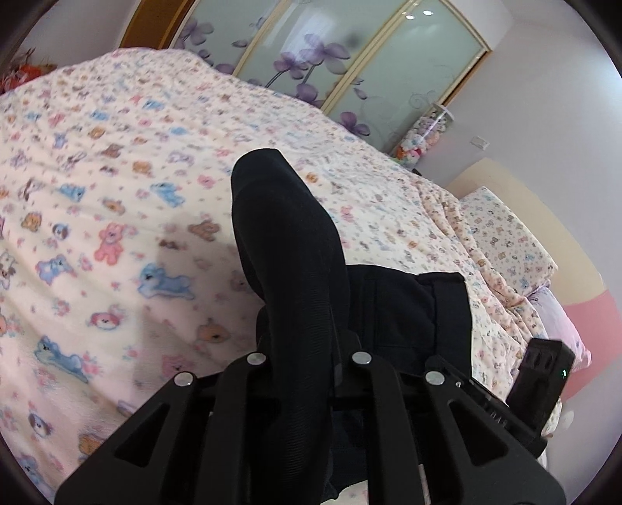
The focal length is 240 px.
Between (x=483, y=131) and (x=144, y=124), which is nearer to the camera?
(x=144, y=124)

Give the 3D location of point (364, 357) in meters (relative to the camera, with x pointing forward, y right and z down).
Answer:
(0.082, 0.020, 0.039)

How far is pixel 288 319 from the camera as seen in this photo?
0.089 metres

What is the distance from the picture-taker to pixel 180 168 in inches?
11.16

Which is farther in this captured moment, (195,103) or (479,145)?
(479,145)

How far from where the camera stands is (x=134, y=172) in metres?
0.228

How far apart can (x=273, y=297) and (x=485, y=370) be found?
0.557m

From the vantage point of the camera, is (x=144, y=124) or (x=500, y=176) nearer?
(x=144, y=124)

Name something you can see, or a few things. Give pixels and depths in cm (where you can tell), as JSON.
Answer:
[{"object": "black pants", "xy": [287, 248]}, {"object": "wardrobe doors", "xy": [350, 70], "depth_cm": 153.4}, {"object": "bed", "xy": [116, 217], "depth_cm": 18.0}]

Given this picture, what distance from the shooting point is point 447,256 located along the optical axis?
665 mm

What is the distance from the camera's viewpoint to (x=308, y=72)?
154.1cm

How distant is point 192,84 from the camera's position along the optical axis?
51.4 centimetres

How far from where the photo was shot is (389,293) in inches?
8.56

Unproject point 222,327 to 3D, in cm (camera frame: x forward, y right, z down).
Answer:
(18.8, -7.5, 6.3)

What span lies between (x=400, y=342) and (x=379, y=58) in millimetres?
2192

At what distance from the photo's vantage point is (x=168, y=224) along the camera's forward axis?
21.9 centimetres

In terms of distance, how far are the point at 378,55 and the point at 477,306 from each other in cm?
202.6

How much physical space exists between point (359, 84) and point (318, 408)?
7.226 ft
